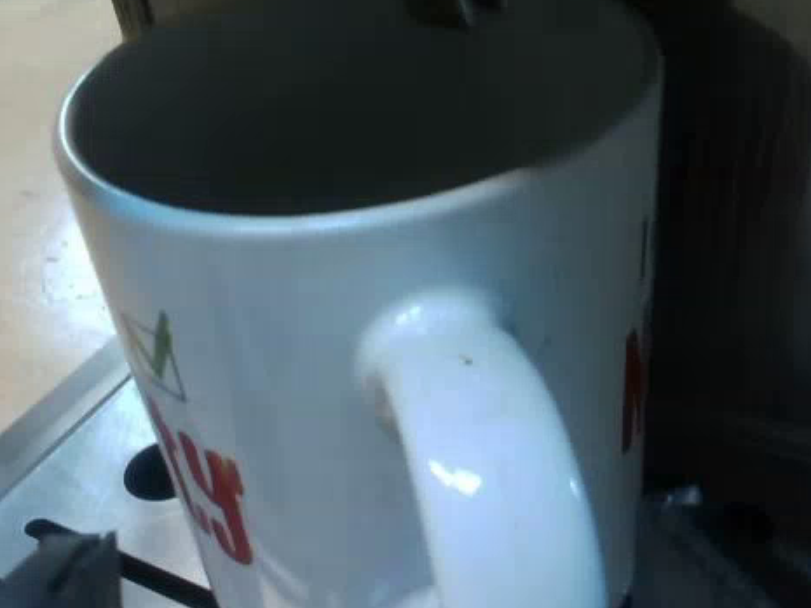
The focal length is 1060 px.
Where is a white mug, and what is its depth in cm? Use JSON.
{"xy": [368, 225], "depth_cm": 11.1}
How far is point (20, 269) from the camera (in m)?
0.410
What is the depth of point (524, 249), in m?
0.120
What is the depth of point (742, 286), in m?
0.189
